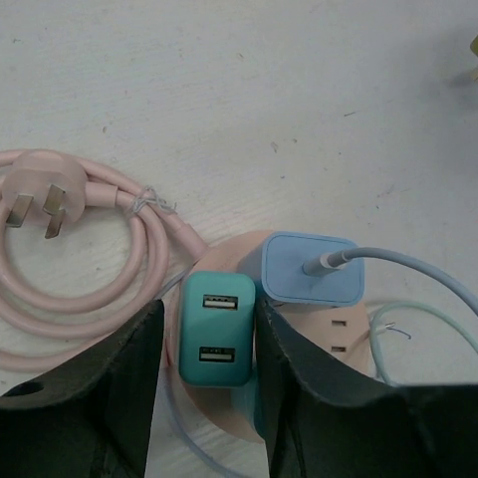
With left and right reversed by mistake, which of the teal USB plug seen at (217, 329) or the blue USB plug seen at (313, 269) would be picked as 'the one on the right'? the teal USB plug
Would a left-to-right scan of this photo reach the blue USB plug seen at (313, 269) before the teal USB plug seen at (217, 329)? no
